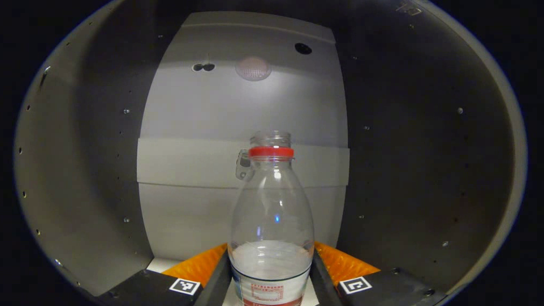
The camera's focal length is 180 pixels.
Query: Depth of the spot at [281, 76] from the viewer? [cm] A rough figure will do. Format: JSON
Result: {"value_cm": 26}
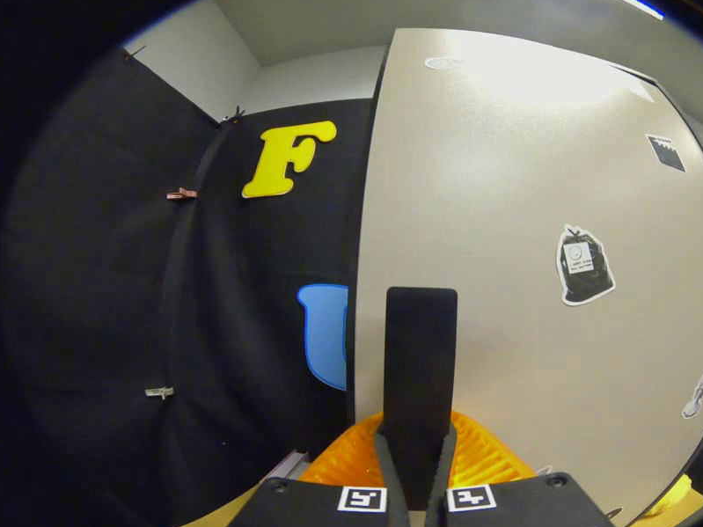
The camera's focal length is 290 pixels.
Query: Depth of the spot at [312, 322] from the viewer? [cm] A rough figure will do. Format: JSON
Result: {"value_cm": 69}
